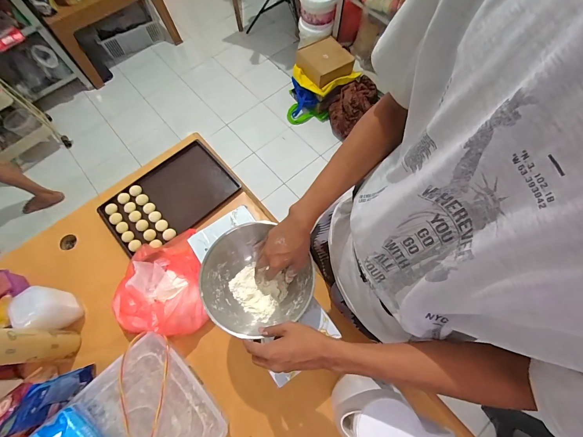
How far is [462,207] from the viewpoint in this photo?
26.2cm

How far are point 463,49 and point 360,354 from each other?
37.8 cm

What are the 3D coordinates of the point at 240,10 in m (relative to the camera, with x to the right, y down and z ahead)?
(-0.428, -1.755, 2.366)

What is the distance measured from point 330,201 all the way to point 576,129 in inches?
13.08

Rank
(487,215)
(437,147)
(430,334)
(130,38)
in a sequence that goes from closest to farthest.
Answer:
1. (487,215)
2. (437,147)
3. (430,334)
4. (130,38)

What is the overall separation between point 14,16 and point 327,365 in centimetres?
262.0

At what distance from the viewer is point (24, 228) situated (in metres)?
1.73

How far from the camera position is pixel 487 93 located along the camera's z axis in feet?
0.69

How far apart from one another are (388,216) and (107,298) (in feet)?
2.57

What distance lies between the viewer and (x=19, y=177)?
1499 mm

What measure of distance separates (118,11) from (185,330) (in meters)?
2.47

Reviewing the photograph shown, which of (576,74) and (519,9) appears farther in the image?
(519,9)

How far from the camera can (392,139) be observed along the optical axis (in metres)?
0.45

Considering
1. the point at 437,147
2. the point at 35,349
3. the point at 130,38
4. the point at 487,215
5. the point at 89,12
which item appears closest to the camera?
the point at 487,215

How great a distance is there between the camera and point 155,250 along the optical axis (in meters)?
0.73

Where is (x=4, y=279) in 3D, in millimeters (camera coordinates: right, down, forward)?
(-767, 163, 748)

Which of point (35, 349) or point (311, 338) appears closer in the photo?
point (311, 338)

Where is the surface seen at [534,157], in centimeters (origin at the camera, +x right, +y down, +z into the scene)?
(16.4, -4.1, 18.9)

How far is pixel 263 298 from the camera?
1.926ft

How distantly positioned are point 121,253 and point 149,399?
389 mm

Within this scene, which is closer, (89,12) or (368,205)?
(368,205)

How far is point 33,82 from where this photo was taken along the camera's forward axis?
196.7cm

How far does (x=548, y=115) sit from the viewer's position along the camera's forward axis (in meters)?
0.17
